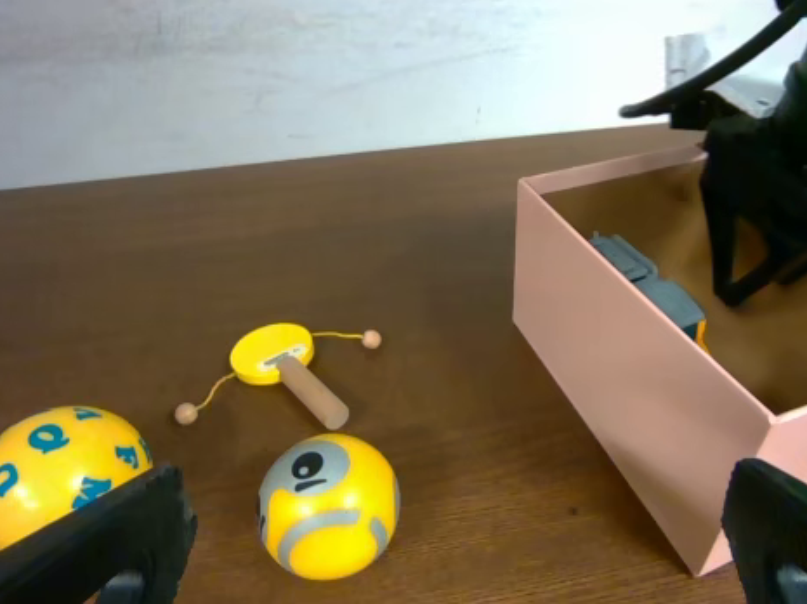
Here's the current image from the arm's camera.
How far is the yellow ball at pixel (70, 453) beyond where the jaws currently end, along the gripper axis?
Roughly 10.1 centimetres.
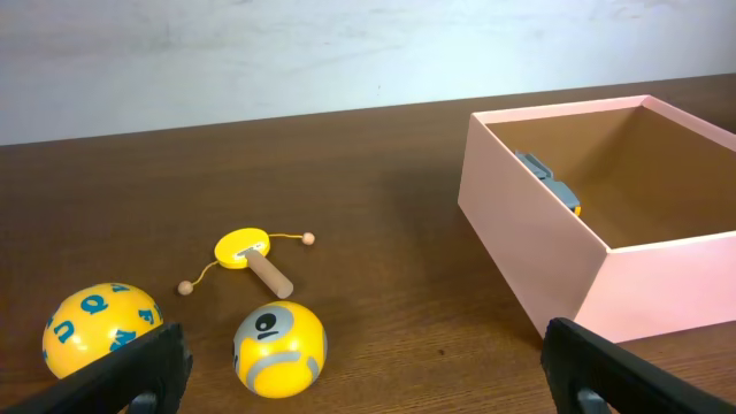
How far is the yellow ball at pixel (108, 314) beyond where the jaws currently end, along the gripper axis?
Roughly 10.1 centimetres.
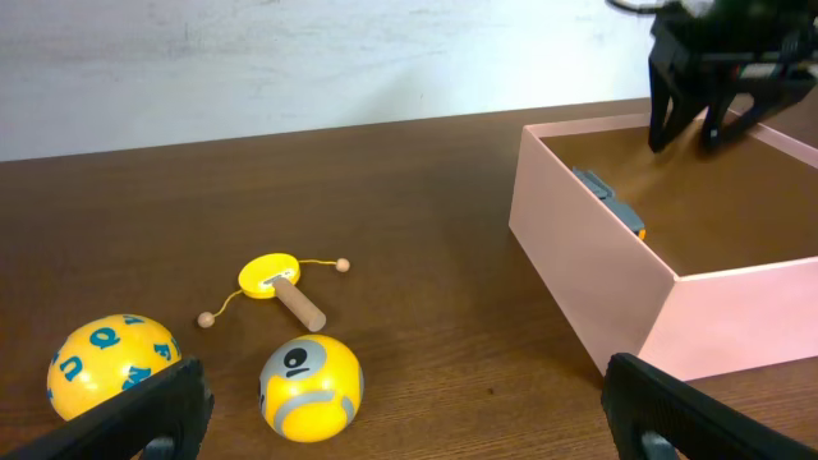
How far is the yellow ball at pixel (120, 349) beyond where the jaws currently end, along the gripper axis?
Roughly 10.1 centimetres.
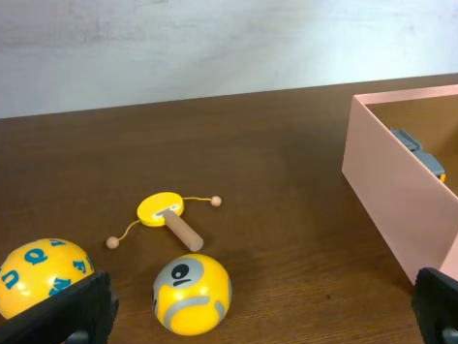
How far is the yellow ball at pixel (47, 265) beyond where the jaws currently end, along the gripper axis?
Roughly 10.1 centimetres.
